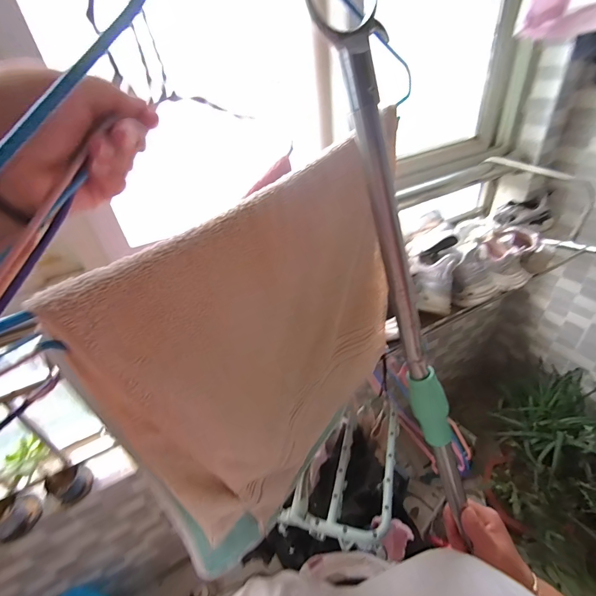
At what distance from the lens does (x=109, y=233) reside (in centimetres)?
67.1

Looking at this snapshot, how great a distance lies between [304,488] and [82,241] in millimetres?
660

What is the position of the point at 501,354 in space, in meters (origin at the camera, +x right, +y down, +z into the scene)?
(0.985, 0.273, 1.565)

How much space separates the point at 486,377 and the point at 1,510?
182.9cm

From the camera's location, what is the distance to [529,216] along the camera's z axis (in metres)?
1.02

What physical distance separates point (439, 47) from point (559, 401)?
1459 mm

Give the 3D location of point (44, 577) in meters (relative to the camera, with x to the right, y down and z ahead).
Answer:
(-0.775, 0.855, 0.990)

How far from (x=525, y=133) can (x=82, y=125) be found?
4.401 ft

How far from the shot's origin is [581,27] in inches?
19.85

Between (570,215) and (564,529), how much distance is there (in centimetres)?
108.2

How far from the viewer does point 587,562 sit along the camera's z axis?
3.305ft

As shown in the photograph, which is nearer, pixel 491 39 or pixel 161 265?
pixel 161 265

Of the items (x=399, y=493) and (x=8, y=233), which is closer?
(x=8, y=233)

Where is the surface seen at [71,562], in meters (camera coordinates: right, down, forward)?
(-0.747, 0.874, 1.069)

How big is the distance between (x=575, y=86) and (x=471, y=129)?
0.34m

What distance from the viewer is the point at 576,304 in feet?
4.21

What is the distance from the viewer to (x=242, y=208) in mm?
203

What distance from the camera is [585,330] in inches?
50.49

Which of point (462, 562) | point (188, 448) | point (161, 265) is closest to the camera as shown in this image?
point (161, 265)

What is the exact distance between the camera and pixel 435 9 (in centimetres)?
106.6

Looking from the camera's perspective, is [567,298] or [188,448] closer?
[188,448]

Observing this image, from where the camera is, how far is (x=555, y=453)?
1223mm

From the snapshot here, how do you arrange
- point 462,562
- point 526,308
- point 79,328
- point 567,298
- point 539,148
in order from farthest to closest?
1. point 526,308
2. point 567,298
3. point 539,148
4. point 462,562
5. point 79,328
